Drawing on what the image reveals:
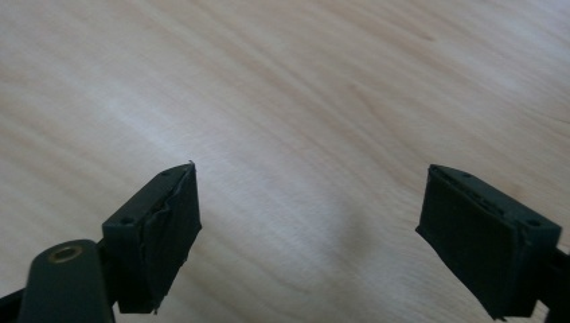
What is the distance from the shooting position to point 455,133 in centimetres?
15.1

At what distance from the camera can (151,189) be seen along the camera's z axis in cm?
7.7

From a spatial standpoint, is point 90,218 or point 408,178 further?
point 408,178

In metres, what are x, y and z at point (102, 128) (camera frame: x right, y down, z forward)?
(-0.081, -0.015, 0.130)

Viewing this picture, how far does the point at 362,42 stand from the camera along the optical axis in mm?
162

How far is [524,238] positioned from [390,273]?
0.240 ft

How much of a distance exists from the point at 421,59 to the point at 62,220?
191 mm

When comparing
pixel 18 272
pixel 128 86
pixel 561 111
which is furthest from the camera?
pixel 561 111

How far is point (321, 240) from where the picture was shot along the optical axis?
127 mm

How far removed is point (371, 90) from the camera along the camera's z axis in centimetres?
15.3

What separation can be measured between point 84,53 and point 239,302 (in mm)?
137

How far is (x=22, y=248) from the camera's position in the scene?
0.112 meters

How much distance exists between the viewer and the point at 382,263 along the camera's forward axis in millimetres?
127

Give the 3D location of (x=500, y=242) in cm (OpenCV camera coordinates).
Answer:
(4.9, 1.8, 6.5)

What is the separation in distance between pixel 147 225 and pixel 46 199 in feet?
0.281

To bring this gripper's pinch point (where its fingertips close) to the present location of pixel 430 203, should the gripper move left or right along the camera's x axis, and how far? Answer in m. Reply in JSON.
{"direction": "right", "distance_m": 0.036}

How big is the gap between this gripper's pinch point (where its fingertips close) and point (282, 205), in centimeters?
2.3

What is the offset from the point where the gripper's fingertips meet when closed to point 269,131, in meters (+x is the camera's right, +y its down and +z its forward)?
(-0.016, -0.021, 0.027)

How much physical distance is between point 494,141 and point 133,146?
7.04 inches

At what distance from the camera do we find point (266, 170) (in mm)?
133

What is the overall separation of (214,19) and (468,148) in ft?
0.490

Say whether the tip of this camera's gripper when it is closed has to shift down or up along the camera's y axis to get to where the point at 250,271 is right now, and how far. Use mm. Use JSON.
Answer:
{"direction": "down", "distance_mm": 38}

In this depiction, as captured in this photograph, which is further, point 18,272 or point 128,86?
point 128,86

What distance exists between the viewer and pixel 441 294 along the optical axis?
126 mm

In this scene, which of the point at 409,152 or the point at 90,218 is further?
the point at 409,152

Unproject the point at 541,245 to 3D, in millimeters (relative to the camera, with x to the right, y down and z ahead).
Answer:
(53, 18, 60)

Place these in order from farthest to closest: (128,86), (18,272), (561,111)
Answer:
(561,111) > (128,86) > (18,272)
